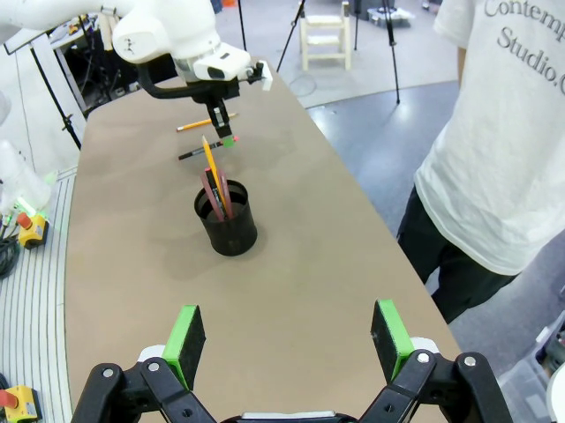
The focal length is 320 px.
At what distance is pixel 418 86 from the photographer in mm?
2466

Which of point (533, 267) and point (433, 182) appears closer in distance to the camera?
point (433, 182)

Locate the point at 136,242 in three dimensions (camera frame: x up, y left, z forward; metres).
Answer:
(-0.043, 0.274, 0.558)

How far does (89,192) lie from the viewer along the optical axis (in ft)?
2.14

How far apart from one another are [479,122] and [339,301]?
0.37 m

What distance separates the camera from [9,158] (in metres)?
0.66

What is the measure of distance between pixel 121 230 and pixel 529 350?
1737mm

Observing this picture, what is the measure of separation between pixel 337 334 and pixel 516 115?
41.7 cm

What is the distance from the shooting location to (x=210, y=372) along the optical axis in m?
0.41

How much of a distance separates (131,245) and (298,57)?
2.85m

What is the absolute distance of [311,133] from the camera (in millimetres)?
698

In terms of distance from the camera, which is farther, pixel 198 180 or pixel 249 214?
pixel 198 180

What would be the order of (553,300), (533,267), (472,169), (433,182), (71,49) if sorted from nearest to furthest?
(472,169)
(433,182)
(553,300)
(533,267)
(71,49)

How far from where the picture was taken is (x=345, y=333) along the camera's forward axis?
437 mm

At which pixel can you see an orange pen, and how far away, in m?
(211, 162), 0.467 m

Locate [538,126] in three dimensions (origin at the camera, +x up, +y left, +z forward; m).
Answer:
(0.132, -0.359, 0.333)

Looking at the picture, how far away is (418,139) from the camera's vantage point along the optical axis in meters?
2.06

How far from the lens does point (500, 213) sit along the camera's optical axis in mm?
470
